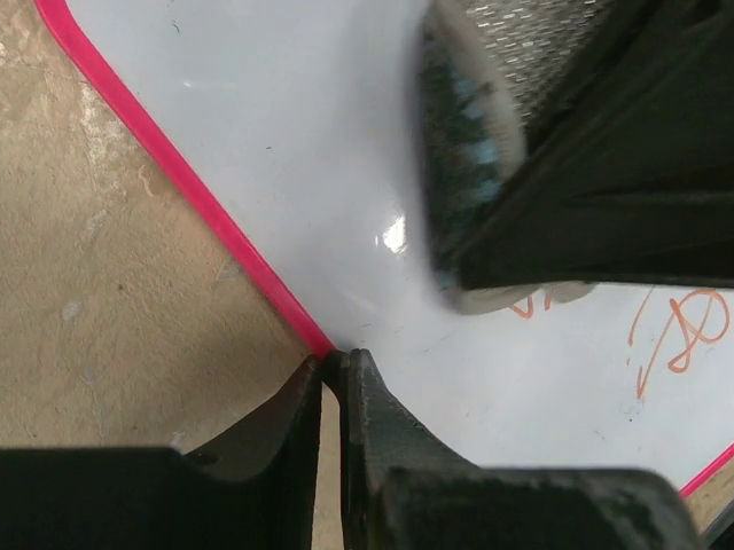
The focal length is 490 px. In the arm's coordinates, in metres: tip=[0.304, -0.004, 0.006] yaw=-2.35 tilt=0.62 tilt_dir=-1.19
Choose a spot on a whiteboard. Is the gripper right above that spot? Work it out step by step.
Whiteboard: at (639, 375)
Where the gripper would land: (338, 360)
Offset right in the image: about 0.123 m
Offset up in the image: about -0.025 m
Image right, in the arm's axes = (cos(yaw), sin(yaw)) = (cos(-2.35), sin(-2.35)) = (-0.703, -0.711)
Image up, in the arm's axes = (-sin(yaw), cos(yaw)) = (0.711, -0.703)
Move = offset right * image right + offset up * image up = 0.123 * (-0.703, -0.711) + (-0.025) * (0.711, -0.703) = (-0.104, -0.070) m
Target = tip + move = (0.304, -0.004) + (-0.104, -0.070) = (0.200, -0.074) m
Distance to move = sqrt((-0.104)^2 + (-0.070)^2) = 0.125 m
Lined up (within 0.02 m)? 0.125 >= 0.02, so no
